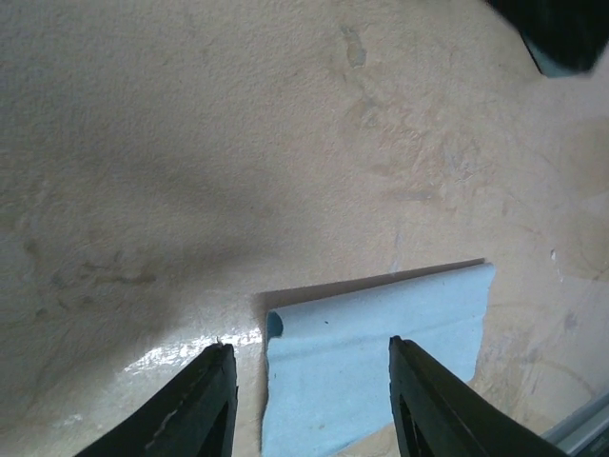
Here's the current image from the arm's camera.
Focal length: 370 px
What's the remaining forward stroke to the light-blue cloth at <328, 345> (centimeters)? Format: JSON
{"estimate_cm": 3.8}
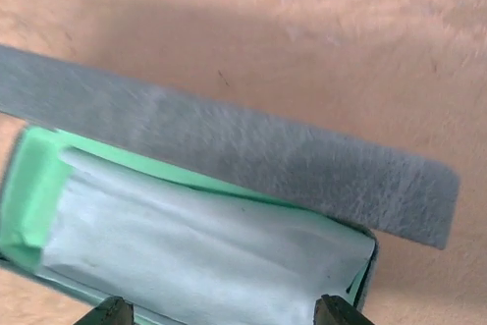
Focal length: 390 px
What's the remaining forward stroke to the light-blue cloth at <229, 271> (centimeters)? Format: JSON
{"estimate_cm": 5.7}
